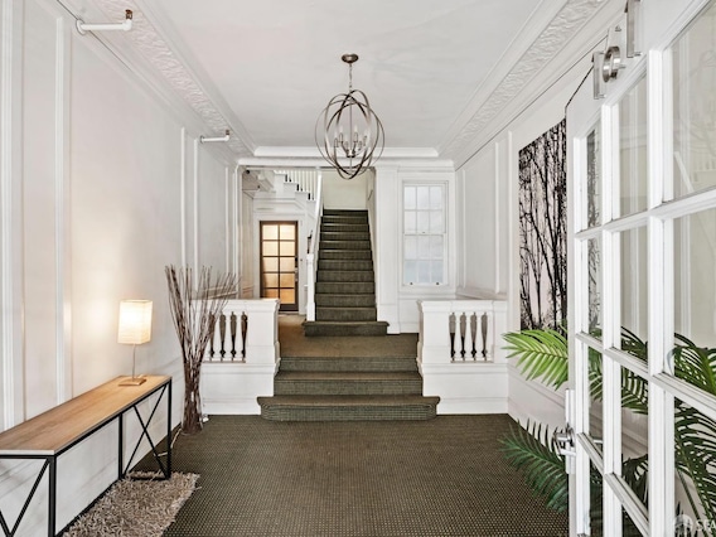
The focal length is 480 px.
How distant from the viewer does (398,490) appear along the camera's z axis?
2926mm

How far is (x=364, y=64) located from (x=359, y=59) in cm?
10

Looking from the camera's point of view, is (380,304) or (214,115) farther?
(380,304)

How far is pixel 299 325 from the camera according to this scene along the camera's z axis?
23.7 ft

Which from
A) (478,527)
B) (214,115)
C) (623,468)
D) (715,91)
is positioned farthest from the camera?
(214,115)

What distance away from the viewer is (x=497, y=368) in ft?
14.9

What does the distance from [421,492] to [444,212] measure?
4.28 meters

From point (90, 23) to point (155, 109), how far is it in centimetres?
104

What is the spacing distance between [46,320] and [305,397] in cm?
258

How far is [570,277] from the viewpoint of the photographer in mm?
1439

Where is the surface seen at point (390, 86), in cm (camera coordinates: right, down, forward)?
(27, -151, 396)

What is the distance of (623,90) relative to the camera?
1.05 meters

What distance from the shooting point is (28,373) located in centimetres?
218

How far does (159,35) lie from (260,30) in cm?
61

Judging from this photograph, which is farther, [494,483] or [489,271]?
[489,271]

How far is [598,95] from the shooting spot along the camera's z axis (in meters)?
1.16

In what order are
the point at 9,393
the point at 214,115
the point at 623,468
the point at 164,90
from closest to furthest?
the point at 623,468
the point at 9,393
the point at 164,90
the point at 214,115

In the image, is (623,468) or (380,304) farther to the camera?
(380,304)

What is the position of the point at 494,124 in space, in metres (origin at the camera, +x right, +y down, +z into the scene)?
(1.32, -1.40, 4.63)

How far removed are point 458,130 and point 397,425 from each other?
10.0 ft

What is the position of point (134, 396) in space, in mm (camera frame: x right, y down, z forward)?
(-1219, 697, 2590)

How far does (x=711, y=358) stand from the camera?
79 cm

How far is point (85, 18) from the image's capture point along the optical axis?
260cm
